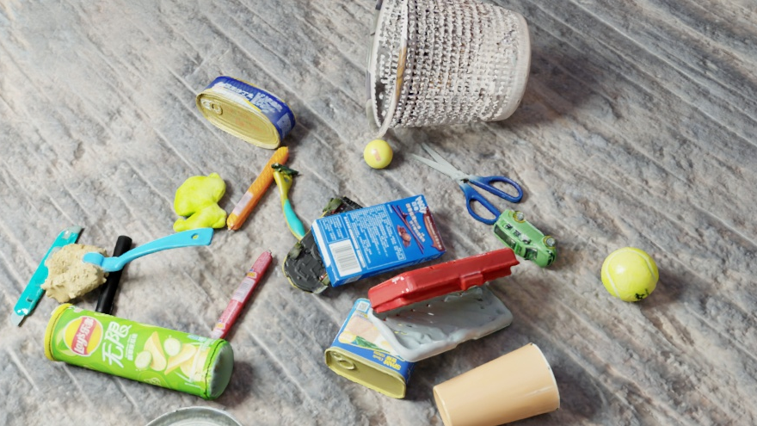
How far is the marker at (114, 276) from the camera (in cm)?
102.5
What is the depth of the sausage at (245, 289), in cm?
99.8
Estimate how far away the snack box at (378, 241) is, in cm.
99.9
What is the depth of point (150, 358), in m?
0.90
